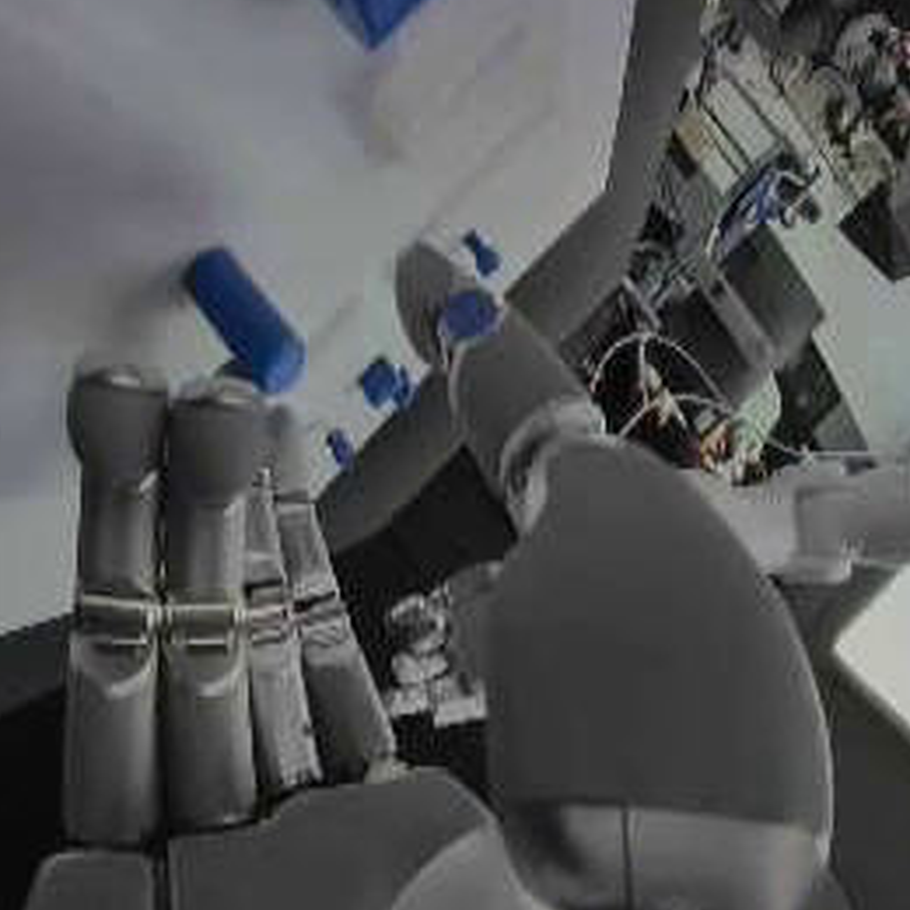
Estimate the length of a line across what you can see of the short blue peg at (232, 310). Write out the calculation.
True size ≈ 4.3 cm
Opposite edges: (194, 260), (293, 387)
Apparent size = √((293 - 194)² + (387 - 260)²) = 161 px
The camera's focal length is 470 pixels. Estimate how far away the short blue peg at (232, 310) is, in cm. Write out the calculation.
Depth = focal length · true size / apparent size = 470 · 4.3 / 161 = 12.6 cm
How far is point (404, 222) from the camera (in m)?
0.19
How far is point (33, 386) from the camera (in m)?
0.10
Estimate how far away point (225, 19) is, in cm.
7.9
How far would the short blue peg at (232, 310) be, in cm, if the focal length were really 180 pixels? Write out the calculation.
Depth = focal length · true size / apparent size = 180 · 4.3 / 161 = 4.8 cm
